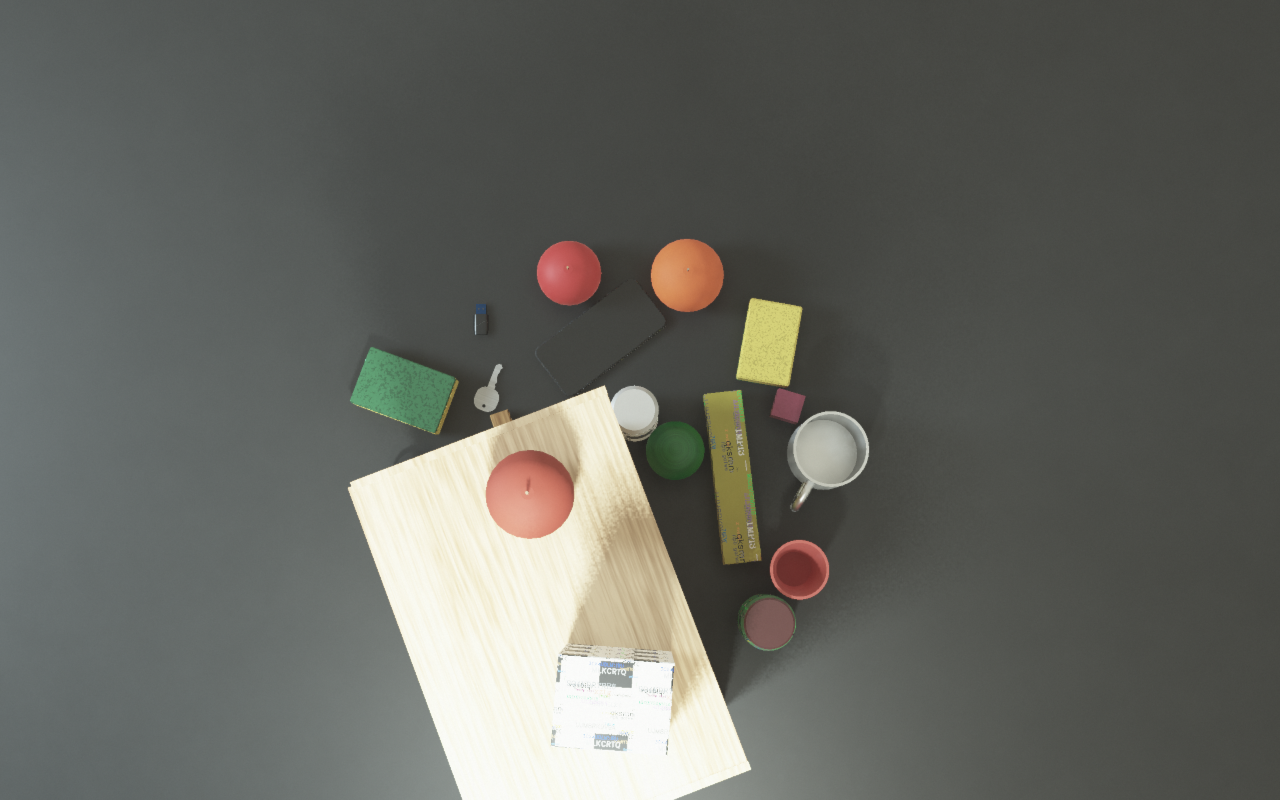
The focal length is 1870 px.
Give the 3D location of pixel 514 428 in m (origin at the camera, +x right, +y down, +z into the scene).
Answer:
(-0.105, 0.024, 1.562)

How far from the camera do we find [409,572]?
1553 millimetres

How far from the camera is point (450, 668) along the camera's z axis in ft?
5.07

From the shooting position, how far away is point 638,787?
1.54 metres

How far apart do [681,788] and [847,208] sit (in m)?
0.86

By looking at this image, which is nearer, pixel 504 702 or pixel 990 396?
pixel 504 702

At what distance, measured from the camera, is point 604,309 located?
2.16 meters

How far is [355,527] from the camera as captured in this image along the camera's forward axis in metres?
2.15

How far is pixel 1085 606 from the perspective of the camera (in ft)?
7.01

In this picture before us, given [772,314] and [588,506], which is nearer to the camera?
[588,506]

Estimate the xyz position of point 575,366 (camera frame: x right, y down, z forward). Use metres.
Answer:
(-0.074, -0.039, 2.153)

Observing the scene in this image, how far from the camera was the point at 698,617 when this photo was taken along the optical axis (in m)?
2.14

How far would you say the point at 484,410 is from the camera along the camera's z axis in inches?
84.82

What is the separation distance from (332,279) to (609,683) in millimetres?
928

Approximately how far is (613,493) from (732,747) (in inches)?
9.11

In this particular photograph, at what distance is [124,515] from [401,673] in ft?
1.21

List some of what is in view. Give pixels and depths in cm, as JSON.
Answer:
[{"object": "block", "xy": [787, 406], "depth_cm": 212.5}, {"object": "mug", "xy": [826, 453], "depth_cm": 214.9}]
